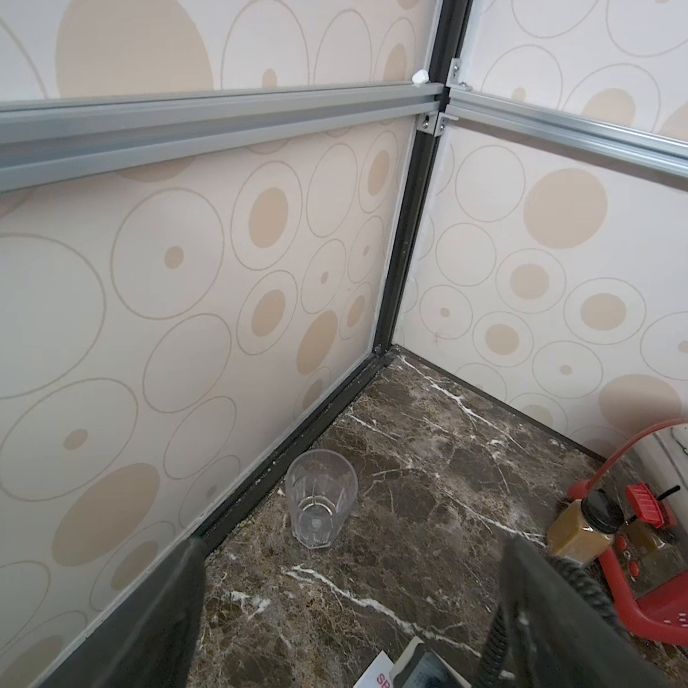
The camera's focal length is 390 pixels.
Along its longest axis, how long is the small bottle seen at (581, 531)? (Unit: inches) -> 3.8 in
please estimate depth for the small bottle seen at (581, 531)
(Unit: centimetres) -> 45.4 cm
